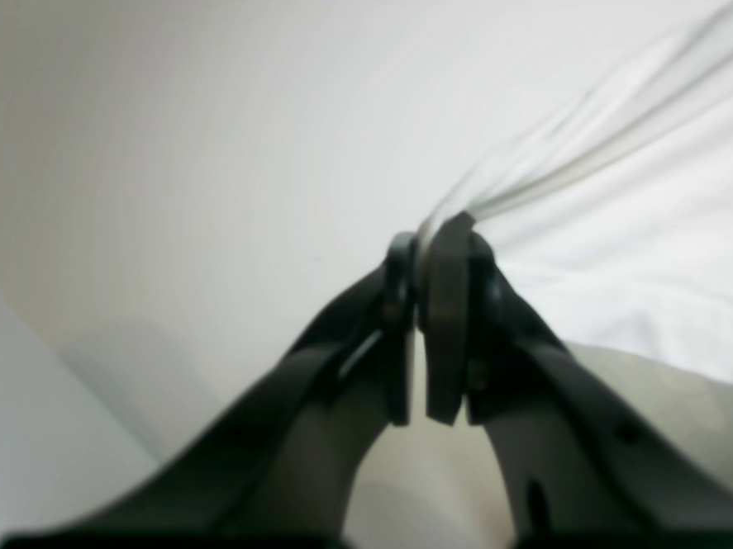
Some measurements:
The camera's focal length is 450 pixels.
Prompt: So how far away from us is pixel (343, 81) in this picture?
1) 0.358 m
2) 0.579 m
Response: 1)

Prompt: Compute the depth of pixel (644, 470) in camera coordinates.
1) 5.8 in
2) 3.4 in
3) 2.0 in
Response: 3)

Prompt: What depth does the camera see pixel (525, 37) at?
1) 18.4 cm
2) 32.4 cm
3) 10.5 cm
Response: 2)

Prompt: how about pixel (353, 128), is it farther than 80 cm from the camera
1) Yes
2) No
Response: 2)

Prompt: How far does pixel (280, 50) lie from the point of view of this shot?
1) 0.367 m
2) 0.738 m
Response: 1)

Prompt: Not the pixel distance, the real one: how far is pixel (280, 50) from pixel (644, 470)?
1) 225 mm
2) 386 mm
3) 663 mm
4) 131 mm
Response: 2)

